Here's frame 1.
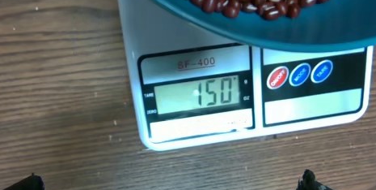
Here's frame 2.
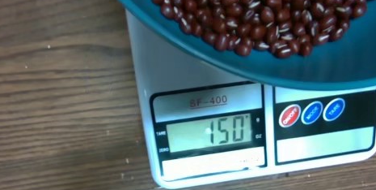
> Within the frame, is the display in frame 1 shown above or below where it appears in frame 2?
Above
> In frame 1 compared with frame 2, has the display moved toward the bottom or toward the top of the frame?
Toward the top
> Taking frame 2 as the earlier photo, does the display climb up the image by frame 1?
Yes
